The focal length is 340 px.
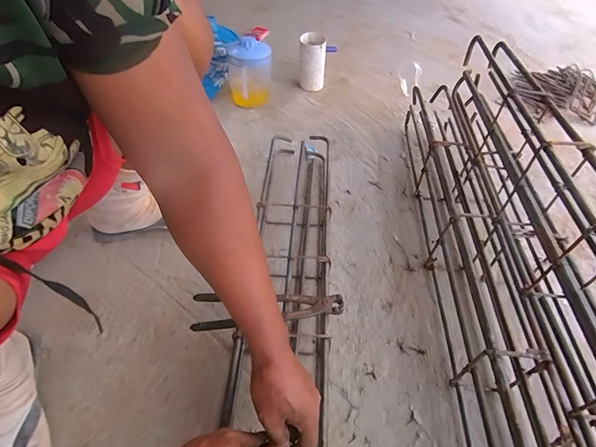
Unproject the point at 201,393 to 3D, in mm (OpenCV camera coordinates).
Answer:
(-143, 252, 510)

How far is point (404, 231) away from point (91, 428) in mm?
629

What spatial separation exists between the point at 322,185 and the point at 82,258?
52.0 cm

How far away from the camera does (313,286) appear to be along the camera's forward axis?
2.093 ft

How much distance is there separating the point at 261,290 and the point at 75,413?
365mm

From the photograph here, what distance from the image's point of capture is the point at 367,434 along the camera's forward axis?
477 millimetres

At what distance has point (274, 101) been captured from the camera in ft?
3.63

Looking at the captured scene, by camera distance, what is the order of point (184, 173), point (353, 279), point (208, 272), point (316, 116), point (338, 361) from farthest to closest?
point (316, 116) > point (353, 279) > point (338, 361) > point (208, 272) > point (184, 173)

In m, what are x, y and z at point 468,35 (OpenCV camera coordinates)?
(0.724, -0.800, 1.459)

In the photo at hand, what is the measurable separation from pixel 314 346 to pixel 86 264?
0.45m

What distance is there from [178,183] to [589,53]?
2106 millimetres

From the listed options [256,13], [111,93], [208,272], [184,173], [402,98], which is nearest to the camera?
[111,93]

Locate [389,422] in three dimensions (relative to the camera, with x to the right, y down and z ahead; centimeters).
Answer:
(13.0, 28.1, 48.6)

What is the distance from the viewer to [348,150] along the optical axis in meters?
0.93

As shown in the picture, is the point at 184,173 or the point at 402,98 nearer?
the point at 184,173

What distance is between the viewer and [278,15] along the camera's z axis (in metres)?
1.77

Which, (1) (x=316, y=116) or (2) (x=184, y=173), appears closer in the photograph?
(2) (x=184, y=173)

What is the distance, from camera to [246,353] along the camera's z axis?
0.54m

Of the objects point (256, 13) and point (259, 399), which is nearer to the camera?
point (259, 399)

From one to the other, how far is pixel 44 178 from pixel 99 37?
127mm

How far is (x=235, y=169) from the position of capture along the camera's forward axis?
1.062ft

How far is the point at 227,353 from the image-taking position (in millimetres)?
548

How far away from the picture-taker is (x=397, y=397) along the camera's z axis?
0.51m
